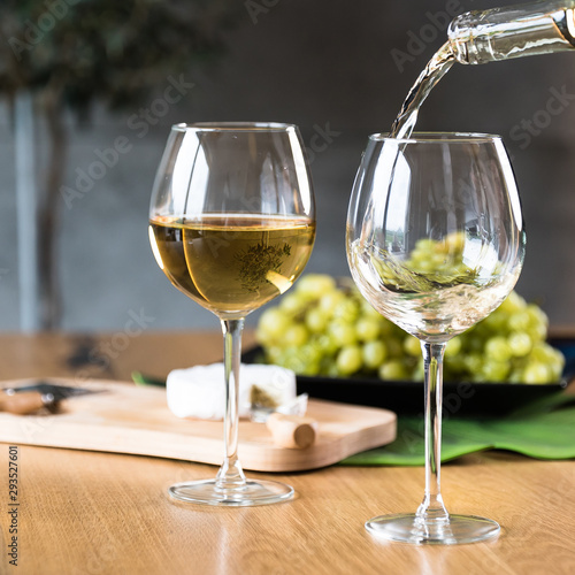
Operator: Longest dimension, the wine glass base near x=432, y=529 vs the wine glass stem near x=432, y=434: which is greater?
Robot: The wine glass stem.
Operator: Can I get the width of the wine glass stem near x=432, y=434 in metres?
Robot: Roughly 0.007 m.
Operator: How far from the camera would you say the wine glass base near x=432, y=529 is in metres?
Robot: Roughly 0.757 m.
